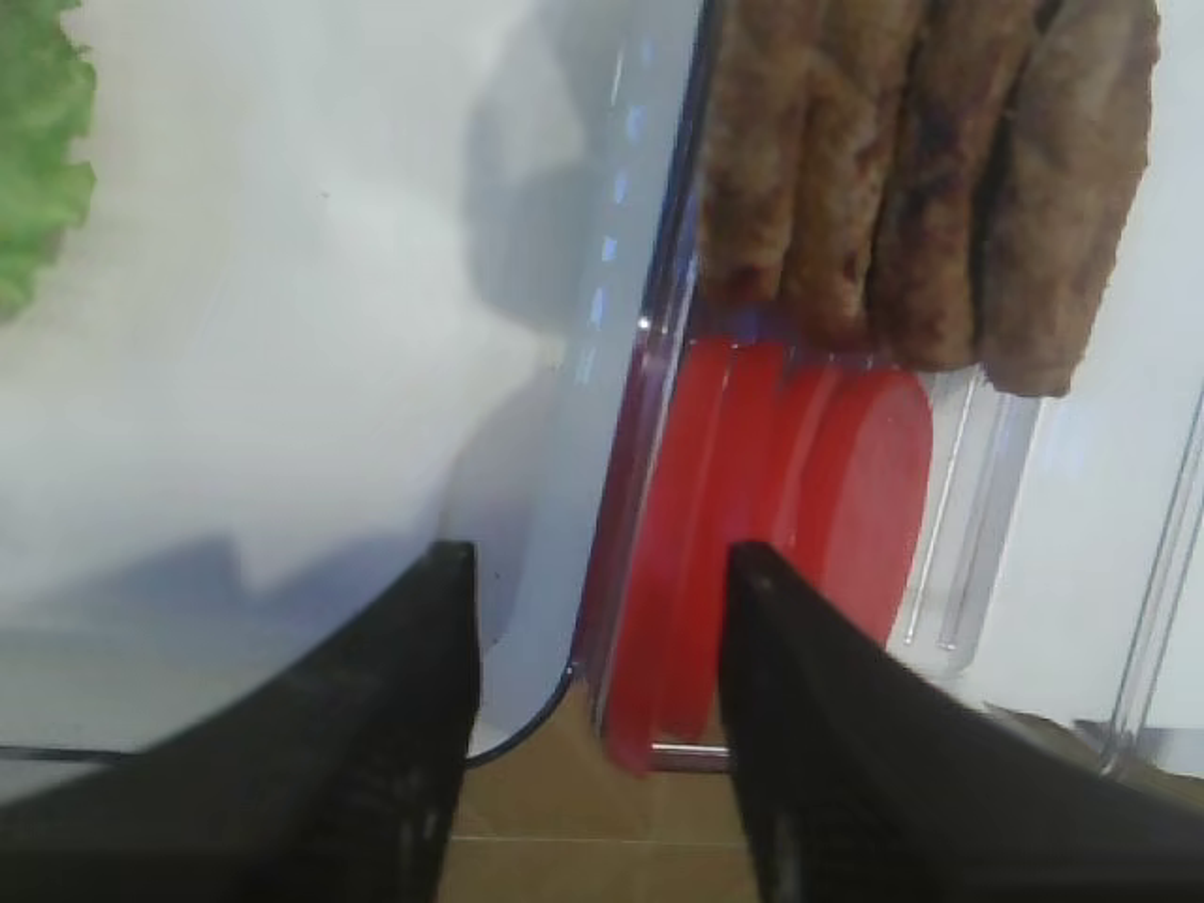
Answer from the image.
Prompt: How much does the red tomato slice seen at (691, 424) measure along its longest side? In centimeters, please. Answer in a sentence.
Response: Judging from the image, the red tomato slice seen at (691, 424) is about 7.7 cm long.

